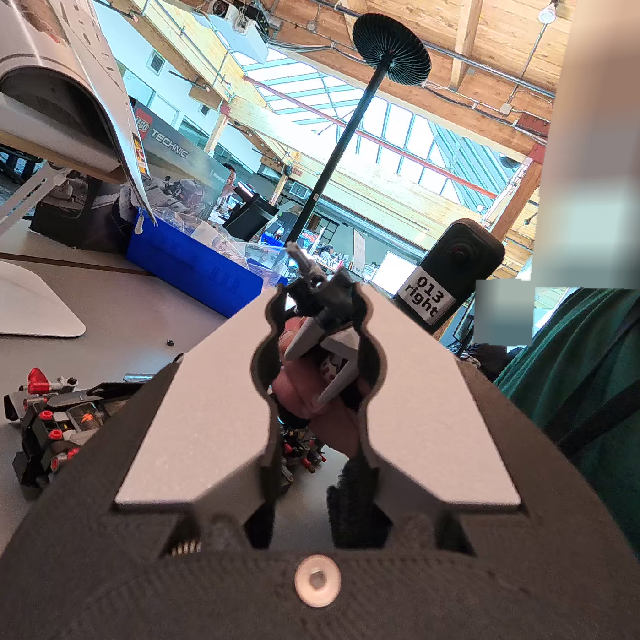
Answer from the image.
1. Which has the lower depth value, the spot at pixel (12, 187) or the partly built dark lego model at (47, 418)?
The partly built dark lego model at (47, 418).
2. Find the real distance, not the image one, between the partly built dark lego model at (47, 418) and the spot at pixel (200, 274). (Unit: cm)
~52.1 centimetres.
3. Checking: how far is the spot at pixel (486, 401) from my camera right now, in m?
~0.082 metres.
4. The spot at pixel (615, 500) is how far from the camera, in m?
~0.224 metres.
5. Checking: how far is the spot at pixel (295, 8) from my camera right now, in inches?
~177.3 inches.
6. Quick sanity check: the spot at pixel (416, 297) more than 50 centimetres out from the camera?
Nope.
